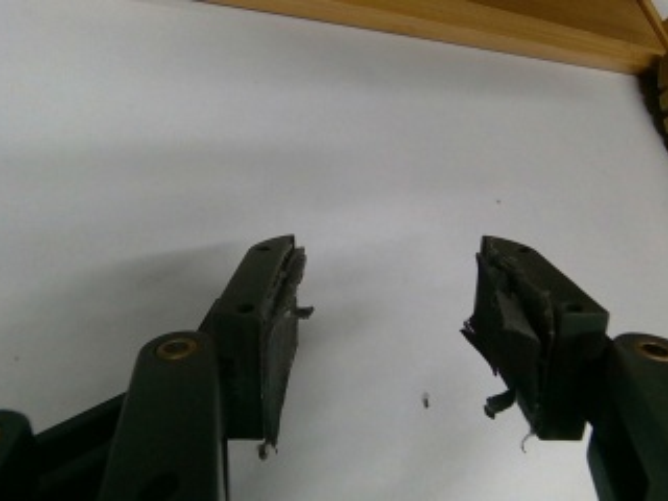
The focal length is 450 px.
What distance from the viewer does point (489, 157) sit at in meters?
0.217

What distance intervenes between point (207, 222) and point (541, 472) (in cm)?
14.7

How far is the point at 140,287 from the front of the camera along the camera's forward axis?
12.4 centimetres

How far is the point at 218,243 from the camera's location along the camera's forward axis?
0.454 ft

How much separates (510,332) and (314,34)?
15.7 cm

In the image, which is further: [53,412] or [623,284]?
[623,284]

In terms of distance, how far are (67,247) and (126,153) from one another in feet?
0.108

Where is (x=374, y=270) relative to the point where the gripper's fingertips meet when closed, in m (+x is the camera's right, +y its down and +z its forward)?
(0.001, -0.001, 0.048)

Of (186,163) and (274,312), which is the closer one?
(274,312)

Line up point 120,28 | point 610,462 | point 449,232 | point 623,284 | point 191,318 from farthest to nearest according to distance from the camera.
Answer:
1. point 623,284
2. point 449,232
3. point 120,28
4. point 191,318
5. point 610,462

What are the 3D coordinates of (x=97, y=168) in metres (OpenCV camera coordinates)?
(-0.067, -0.023, 0.130)

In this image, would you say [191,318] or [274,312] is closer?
[274,312]

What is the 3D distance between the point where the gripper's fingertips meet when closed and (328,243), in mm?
47

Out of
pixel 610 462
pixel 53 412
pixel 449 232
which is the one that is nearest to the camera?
pixel 610 462

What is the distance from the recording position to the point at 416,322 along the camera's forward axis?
0.528 ft

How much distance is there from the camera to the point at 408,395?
0.486 feet

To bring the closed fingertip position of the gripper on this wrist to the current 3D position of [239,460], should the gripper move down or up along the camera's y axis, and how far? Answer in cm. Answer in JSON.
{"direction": "down", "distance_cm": 4.7}

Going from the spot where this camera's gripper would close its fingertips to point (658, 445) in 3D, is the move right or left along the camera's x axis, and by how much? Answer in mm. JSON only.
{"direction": "right", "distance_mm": 25}

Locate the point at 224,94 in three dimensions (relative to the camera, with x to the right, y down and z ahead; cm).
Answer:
(-3.8, -5.4, 15.9)

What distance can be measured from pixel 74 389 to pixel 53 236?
1.54 inches

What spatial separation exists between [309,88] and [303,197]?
0.049 meters

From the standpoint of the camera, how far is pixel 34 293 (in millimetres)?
112

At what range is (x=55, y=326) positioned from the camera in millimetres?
112

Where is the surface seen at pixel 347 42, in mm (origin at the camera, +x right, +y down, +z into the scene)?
(6, -91, 198)

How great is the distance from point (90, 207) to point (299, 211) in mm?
62

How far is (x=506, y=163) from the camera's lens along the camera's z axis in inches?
8.69

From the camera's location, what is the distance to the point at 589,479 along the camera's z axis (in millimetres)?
170
